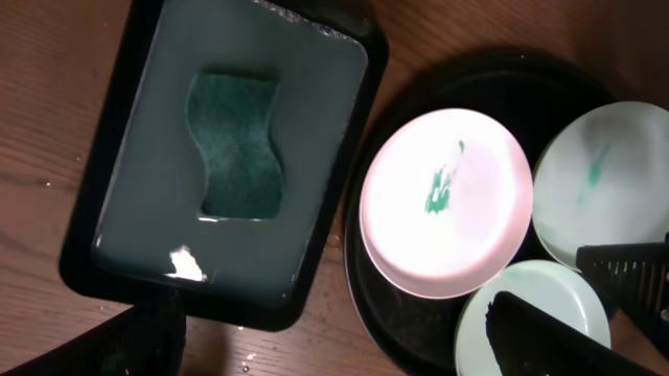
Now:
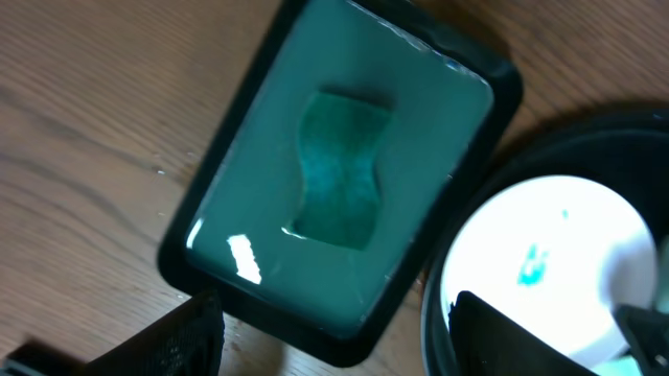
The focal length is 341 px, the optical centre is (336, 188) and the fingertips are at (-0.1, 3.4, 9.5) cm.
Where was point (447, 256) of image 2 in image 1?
[360, 207]
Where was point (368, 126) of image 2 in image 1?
[255, 100]
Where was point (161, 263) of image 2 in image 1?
[64, 277]
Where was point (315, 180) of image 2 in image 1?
[214, 160]
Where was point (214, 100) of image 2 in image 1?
[91, 99]
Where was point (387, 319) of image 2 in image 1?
[310, 278]
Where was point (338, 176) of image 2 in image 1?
[236, 153]
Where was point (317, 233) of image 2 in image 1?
[226, 211]
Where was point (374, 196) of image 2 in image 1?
[276, 166]
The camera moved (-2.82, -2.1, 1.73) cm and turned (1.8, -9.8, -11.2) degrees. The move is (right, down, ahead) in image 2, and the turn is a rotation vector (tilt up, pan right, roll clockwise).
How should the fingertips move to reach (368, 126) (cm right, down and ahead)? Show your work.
Match in image 1: (255, 100)
Lens distortion: small
Corrected for the turn = (255, 100) rotated by (-1.8, 9.8, 11.2) degrees = (332, 105)
Disparity in x = 332 - 368 = -36 px
Pixels from centre = 332 - 336 = -4 px
Depth = (focal length × move right - pixels from centre × move ahead) / disparity = (341 × (-2.82) - (-4) × 1.73) / (-36) = (-961.62 - (-6.92)) / (-36) = -954.7 / (-36) = 26.5 cm
Right of the camera = (x - centre x) × depth / focal length = (368 - 336) × 26.5 / 341 = 2.5 cm
Down from the camera = (y - centre y) × depth / focal length = (126 - 188) × 26.5 / 341 = -4.8 cm
From the fingertips = (right, down, depth) - fingertips = (2.5, -4.8, 26.5) - (-0.1, 3.4, 9.5) = (2.6, -8.2, 17.0) cm
Between the fingers? no
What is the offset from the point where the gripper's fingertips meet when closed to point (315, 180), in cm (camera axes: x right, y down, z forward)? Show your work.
Match in image 1: (214, 160)
Lens distortion: small
Corrected for the turn = (214, 160) rotated by (-1.8, 9.8, 11.2) degrees = (283, 155)
Disparity in x = 283 - 315 = -32 px
Pixels from centre = 283 - 336 = -53 px
Depth = (focal length × move right - pixels from centre × move ahead) / disparity = (341 × (-2.82) - (-53) × 1.73) / (-32) = (-961.62 - (-91.69)) / (-32) = -869.93 / (-32) = 27.2 cm
Right of the camera = (x - centre x) × depth / focal length = (315 - 336) × 27.2 / 341 = -1.7 cm
Down from the camera = (y - centre y) × depth / focal length = (180 - 188) × 27.2 / 341 = -0.6 cm
From the fingertips = (right, down, depth) - fingertips = (-1.7, -0.6, 27.2) - (-0.1, 3.4, 9.5) = (-1.6, -4.0, 17.7) cm
Between the fingers? no
